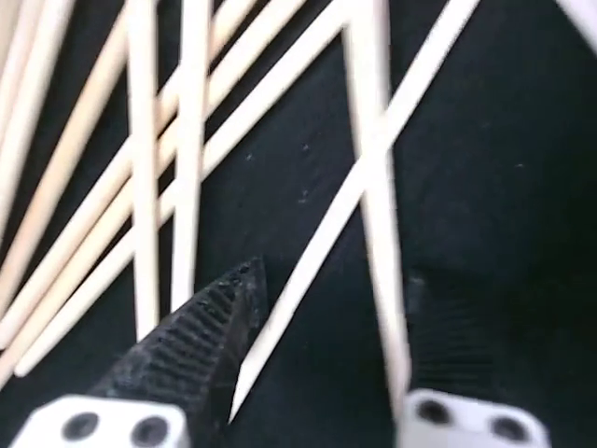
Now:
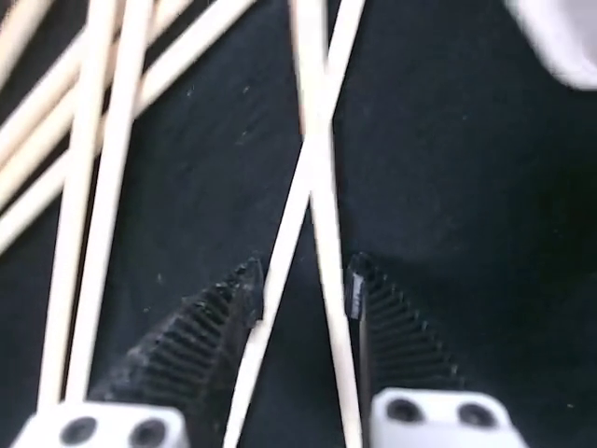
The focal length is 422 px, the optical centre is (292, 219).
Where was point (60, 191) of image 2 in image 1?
[133, 260]
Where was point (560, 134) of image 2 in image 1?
out of view
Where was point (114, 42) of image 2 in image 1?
[174, 115]
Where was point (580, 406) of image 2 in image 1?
out of view
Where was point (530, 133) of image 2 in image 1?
out of view
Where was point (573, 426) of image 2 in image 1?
out of view
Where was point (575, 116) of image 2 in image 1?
out of view
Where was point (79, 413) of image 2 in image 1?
on the gripper
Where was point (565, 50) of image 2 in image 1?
out of view
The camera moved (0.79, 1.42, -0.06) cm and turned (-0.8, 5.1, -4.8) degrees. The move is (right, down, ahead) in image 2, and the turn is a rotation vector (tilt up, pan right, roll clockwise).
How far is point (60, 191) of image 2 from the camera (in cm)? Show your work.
Match in image 1: (133, 260)
Lens distortion: small
Without the rotation = (133, 260) rotated by (0.8, -5.1, 4.8) degrees = (86, 240)
Shift in y = 240 - 191 = 49 px
Pixels from centre = 240 - 219 = 21 px
Depth = (focal length * move down - pixels from centre * move ahead) / shift = (422 * 1.42 - 21 * (-0.06)) / 49 = (599.24 - (-1.26)) / 49 = 600.5 / 49 = 12.3 cm
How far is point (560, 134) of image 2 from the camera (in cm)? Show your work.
Match in image 1: out of view, so can't triangulate
Depth ~ 12.0 cm
